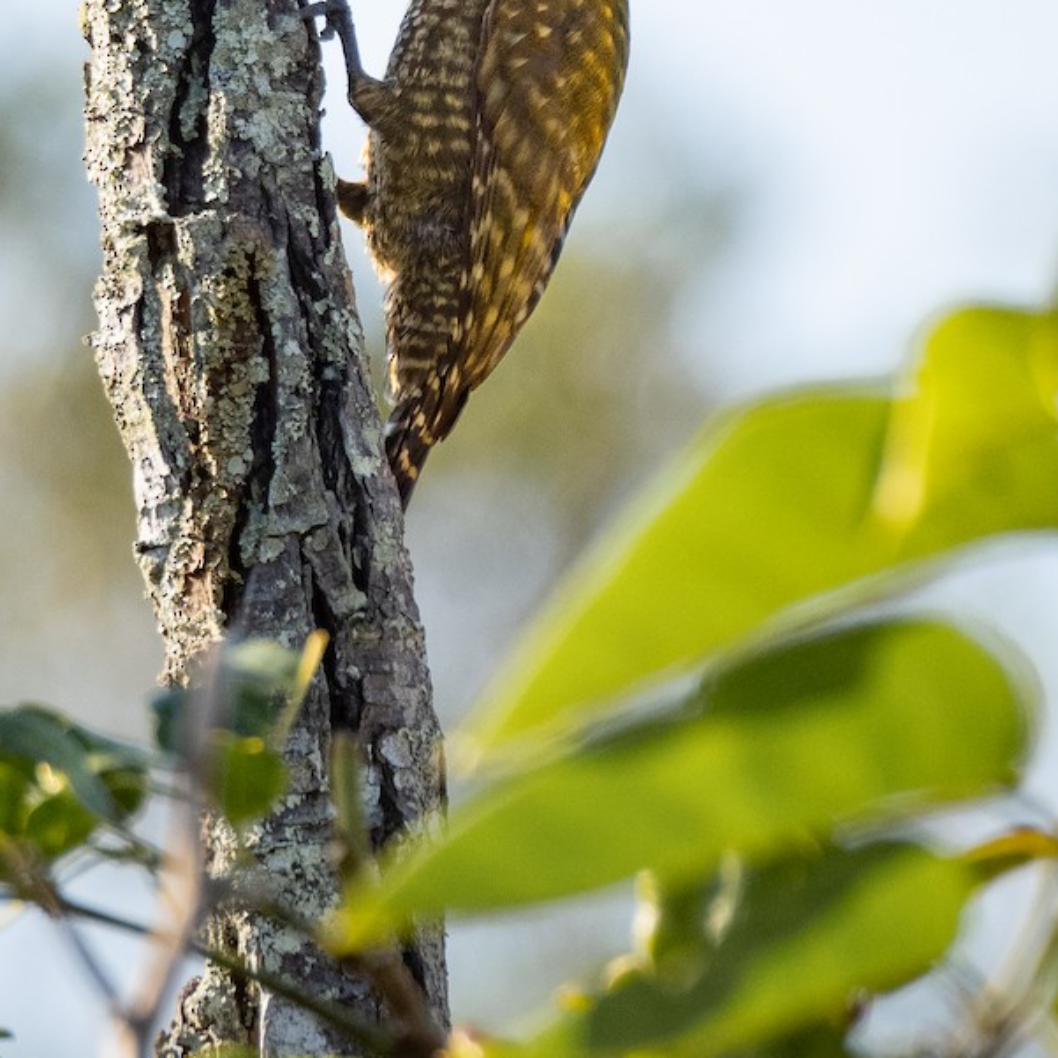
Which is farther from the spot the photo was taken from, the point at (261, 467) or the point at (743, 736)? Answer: the point at (261, 467)
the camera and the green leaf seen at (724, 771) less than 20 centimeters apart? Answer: no
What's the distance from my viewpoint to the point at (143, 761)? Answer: roughly 48.3 centimeters
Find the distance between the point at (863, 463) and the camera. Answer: roughly 43.9 centimeters
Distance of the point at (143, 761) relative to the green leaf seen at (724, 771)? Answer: roughly 9.2 centimeters
